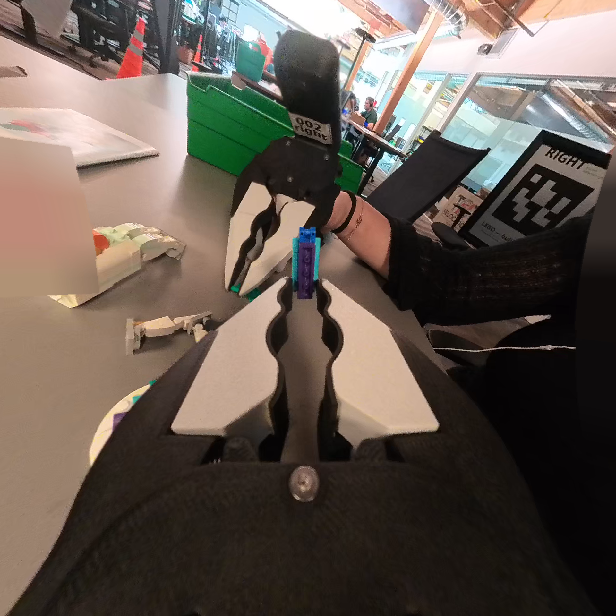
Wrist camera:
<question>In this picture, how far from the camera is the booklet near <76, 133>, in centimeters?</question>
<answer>31.2 centimeters</answer>
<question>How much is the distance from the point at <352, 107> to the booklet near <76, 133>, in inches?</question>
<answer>235.1 inches</answer>
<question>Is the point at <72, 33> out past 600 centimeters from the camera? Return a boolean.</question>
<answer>False</answer>
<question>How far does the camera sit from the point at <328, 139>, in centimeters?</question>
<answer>23.2 centimeters</answer>
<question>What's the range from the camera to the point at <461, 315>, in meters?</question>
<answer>0.356 meters</answer>
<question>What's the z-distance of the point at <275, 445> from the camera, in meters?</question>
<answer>0.159 meters</answer>
